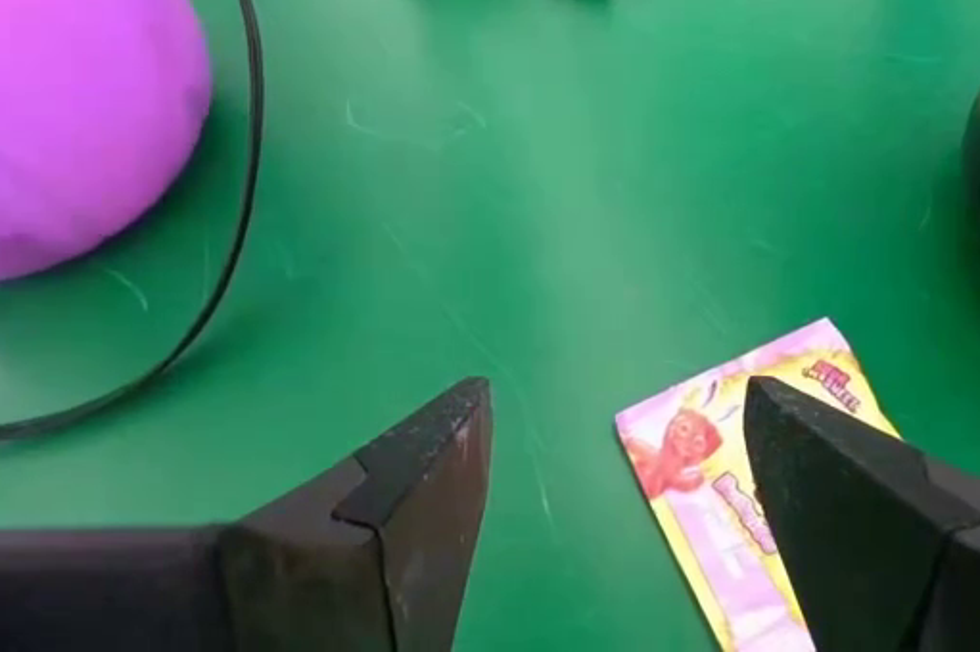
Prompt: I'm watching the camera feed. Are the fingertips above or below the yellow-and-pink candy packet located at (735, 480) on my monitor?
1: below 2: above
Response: 2

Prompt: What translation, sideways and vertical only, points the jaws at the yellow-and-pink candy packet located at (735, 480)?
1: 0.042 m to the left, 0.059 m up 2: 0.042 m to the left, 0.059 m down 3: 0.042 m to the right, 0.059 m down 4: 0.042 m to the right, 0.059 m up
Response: 3

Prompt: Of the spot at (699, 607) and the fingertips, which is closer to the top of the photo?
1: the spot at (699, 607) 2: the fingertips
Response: 2

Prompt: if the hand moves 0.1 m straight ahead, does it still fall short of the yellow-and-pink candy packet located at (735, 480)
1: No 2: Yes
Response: 1

